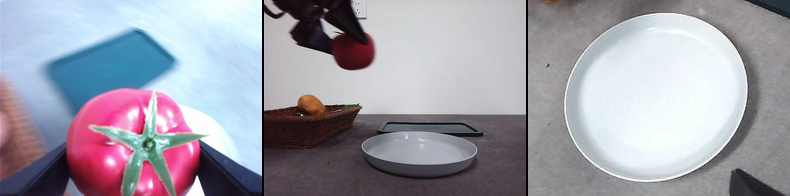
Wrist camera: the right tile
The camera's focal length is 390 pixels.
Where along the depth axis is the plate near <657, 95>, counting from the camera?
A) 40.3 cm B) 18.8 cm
A
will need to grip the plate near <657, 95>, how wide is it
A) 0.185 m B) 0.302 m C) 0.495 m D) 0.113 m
A
